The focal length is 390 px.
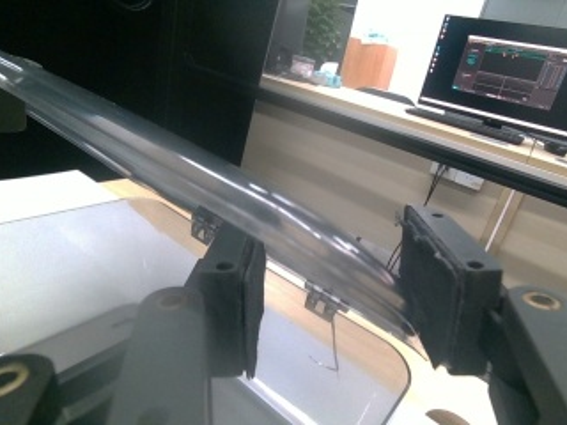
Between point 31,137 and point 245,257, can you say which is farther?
point 31,137

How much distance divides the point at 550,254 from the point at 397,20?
312.0 centimetres

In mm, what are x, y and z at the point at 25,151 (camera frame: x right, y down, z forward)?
(-798, -190, 1222)

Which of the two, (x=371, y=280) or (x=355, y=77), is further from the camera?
(x=355, y=77)

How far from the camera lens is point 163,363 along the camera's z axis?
0.056 metres

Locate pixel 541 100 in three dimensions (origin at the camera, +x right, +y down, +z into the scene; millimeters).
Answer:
(935, -408, 1344)

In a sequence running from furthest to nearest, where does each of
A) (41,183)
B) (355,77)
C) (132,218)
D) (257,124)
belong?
1. (355,77)
2. (257,124)
3. (41,183)
4. (132,218)

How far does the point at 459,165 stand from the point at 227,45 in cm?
84.3

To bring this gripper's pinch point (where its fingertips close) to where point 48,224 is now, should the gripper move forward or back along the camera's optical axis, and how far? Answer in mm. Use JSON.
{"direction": "forward", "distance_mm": 143}

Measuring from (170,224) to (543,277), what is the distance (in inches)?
51.21

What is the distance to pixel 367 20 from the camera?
3.786 meters

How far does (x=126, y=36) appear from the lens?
1.342 metres

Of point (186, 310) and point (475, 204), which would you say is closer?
point (186, 310)

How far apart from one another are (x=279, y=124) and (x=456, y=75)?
745 millimetres

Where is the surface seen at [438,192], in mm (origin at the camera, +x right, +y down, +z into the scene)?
(533, -70, 1296)

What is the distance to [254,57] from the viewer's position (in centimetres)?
123.7

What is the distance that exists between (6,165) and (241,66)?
2.549 ft

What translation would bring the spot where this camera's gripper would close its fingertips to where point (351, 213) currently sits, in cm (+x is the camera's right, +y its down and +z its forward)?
(26.0, -0.3, 141.7)

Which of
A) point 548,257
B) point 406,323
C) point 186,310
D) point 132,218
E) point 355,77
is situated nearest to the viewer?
point 186,310

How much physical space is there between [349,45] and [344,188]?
2.926 metres

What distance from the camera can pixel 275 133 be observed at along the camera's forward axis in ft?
5.431

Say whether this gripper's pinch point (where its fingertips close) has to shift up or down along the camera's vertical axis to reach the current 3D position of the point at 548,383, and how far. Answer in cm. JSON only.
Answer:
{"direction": "down", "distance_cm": 1.7}

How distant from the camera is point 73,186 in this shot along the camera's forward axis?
51.1 cm

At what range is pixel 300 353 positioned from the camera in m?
0.241

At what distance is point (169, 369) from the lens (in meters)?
0.055

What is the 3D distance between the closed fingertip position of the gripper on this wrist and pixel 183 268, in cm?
20.8

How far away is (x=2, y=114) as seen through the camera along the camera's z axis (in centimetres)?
18.8
